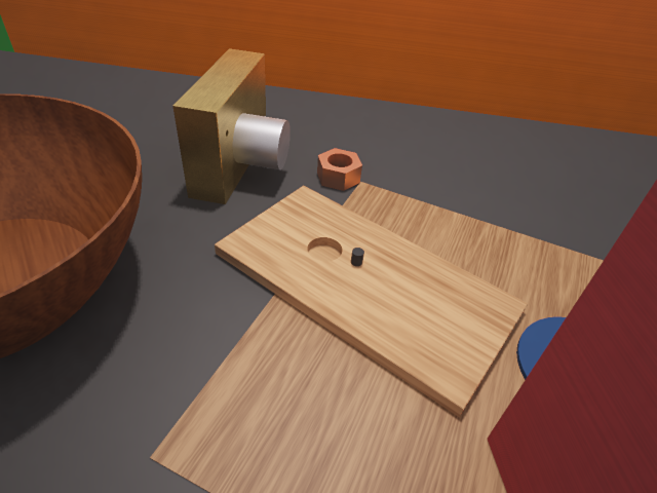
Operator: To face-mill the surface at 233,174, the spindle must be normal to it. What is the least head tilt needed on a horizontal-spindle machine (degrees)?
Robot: Around 0 deg.
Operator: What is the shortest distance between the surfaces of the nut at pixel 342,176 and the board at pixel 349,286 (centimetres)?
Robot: Around 2.2 centimetres.
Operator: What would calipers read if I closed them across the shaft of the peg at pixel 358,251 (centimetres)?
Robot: Around 0.9 centimetres.
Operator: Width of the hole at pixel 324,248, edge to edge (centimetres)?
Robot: Around 2.8 centimetres.
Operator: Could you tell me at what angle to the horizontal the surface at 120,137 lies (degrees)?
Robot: Around 80 deg.
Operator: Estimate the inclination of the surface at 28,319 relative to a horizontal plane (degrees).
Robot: Around 68 deg.
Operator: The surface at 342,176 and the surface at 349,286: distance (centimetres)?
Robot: Around 13.3 centimetres.
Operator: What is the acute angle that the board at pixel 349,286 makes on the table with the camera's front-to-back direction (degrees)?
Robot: Around 56 deg.
